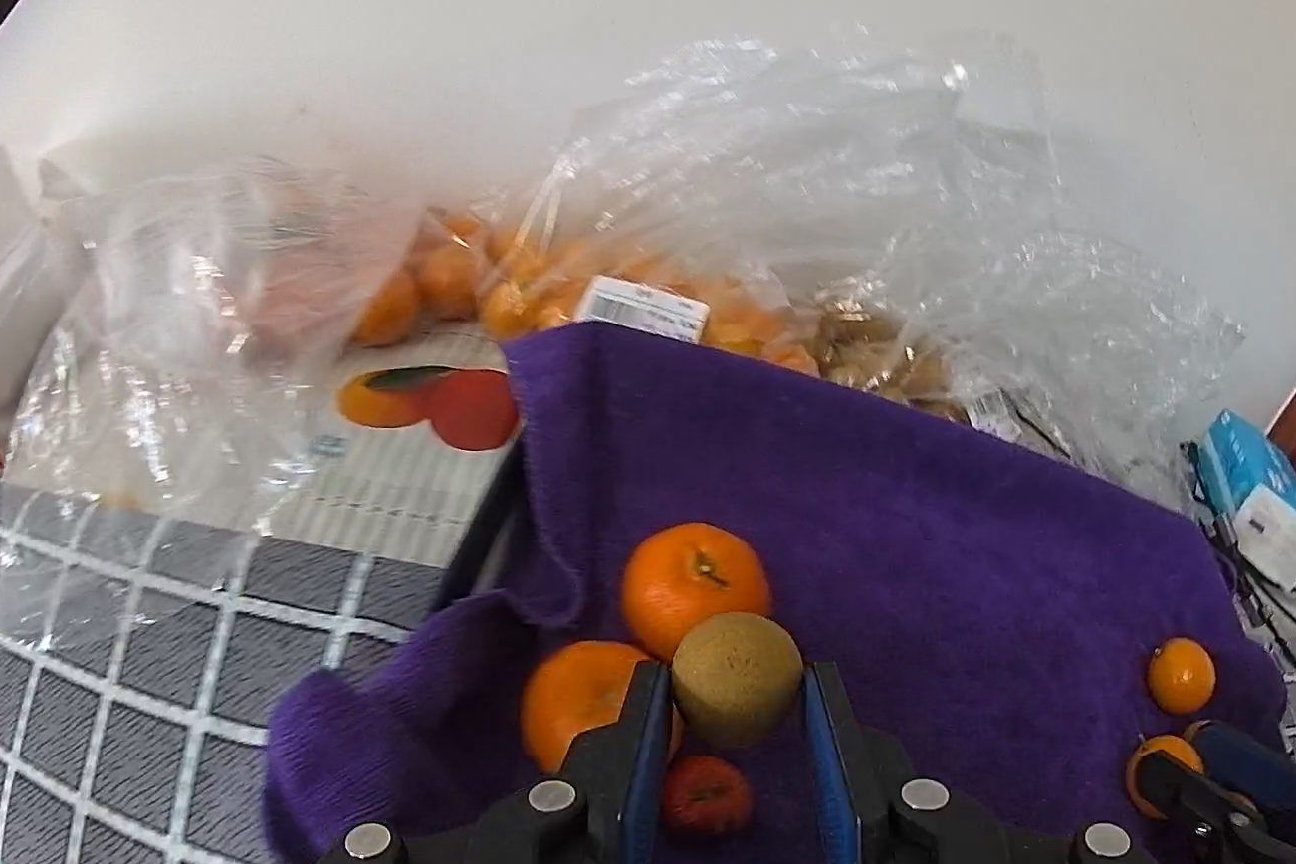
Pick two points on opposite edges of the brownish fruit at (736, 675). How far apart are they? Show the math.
Real span ≈ 2.5 cm
Edge pixels: (707, 619), (767, 733)
Span in the image = √((767 - 707)² + (733 - 619)²) = 129 px
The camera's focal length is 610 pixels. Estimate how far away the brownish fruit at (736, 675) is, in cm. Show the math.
Depth = focal length · real span / span in the image = 610 · 2.5 / 129 = 11.8 cm
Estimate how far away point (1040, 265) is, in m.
0.288
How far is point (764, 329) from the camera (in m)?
0.271
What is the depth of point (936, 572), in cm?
23.2
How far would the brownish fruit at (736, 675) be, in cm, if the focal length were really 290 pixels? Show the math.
Depth = focal length · real span / span in the image = 290 · 2.5 / 129 = 5.6 cm
